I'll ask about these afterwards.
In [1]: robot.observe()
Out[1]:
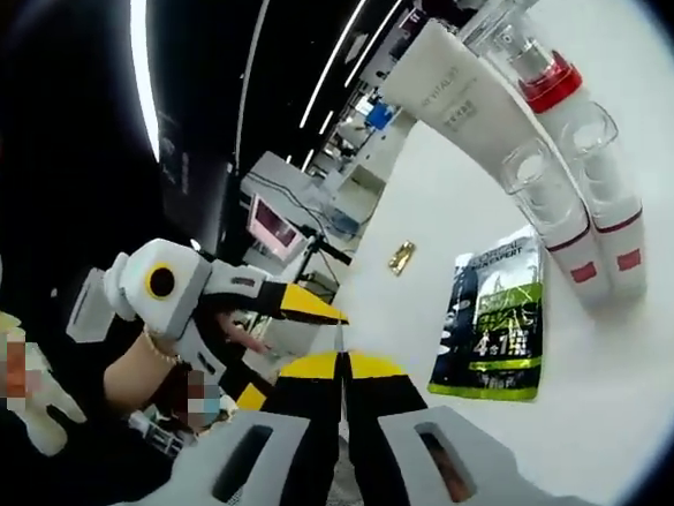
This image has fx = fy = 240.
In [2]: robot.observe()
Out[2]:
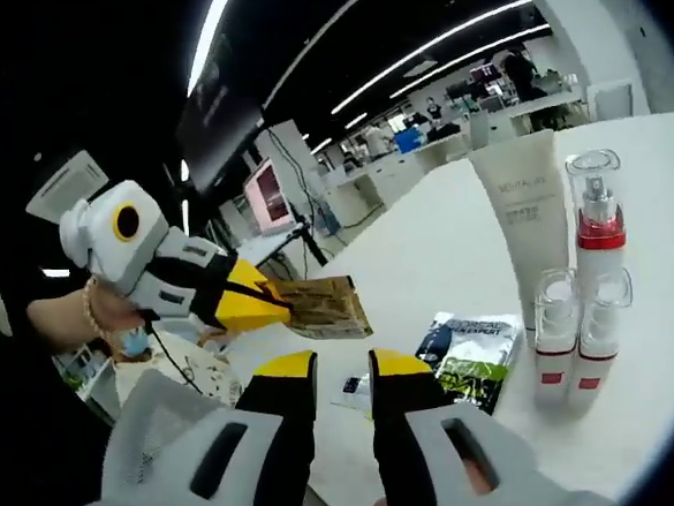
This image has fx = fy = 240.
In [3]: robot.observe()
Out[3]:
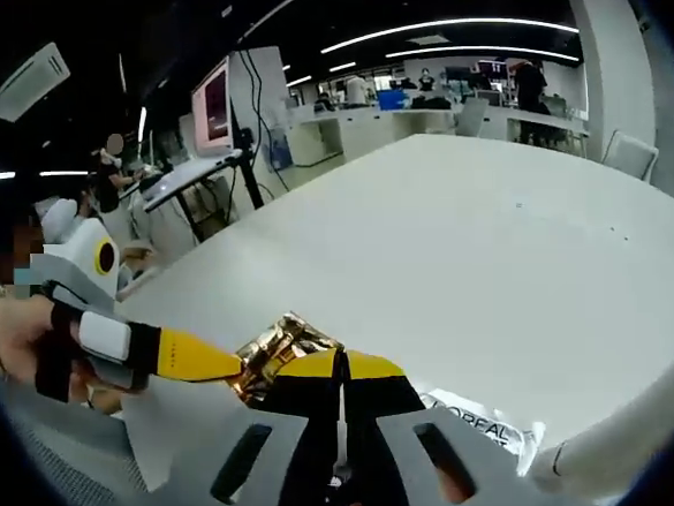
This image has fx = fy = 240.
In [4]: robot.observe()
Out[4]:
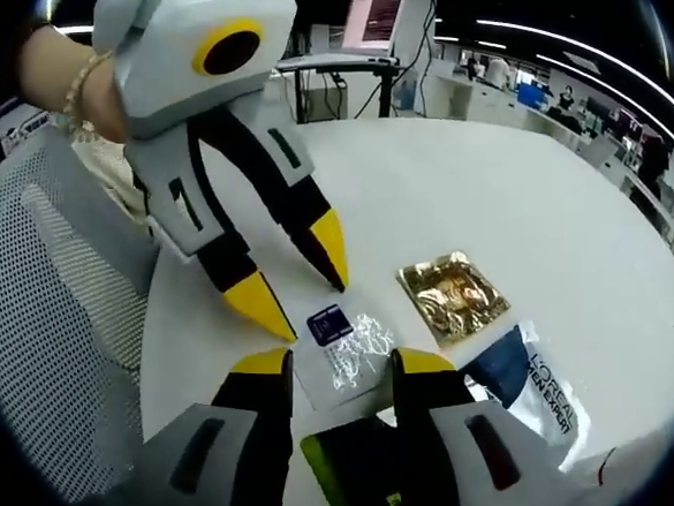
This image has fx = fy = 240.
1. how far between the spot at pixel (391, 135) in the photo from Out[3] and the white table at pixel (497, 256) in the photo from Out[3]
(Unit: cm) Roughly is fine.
239 cm.
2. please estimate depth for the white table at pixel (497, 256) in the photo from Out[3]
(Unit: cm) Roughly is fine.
25 cm.
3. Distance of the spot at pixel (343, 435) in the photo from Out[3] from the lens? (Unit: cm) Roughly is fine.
14 cm.
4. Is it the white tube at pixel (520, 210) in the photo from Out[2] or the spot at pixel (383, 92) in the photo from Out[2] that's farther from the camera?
The spot at pixel (383, 92) in the photo from Out[2].
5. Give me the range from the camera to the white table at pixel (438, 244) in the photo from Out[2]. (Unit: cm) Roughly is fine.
46 cm.
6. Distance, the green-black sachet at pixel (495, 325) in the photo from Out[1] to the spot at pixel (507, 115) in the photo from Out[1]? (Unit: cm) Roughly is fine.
16 cm.
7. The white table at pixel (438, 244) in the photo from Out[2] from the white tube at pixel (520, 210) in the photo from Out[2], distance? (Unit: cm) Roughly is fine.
35 cm.
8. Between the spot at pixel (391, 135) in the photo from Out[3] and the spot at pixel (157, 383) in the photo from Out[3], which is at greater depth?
The spot at pixel (391, 135) in the photo from Out[3].
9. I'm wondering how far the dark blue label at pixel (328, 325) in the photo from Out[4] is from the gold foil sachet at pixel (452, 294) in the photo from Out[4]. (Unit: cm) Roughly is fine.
9 cm.
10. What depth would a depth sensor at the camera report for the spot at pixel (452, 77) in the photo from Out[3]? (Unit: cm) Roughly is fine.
359 cm.
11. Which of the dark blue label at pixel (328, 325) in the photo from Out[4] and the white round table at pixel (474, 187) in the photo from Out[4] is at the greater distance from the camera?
The white round table.
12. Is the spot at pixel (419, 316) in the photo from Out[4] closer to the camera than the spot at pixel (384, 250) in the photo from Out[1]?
Yes.
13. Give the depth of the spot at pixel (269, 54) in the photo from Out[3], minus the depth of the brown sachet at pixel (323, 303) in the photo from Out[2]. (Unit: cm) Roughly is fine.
315 cm.
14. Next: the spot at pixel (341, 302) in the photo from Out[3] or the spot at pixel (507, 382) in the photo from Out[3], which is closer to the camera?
The spot at pixel (507, 382) in the photo from Out[3].
